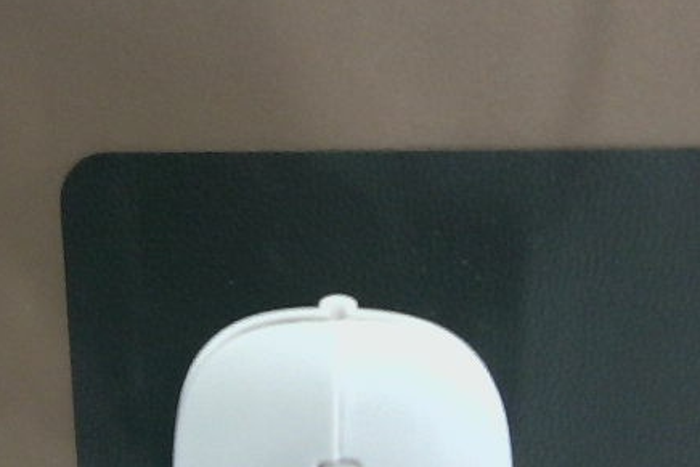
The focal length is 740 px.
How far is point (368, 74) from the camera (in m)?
0.16
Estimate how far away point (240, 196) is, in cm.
16.5
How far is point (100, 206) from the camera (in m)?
0.17
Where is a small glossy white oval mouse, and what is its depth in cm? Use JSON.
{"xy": [342, 456], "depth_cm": 12.2}
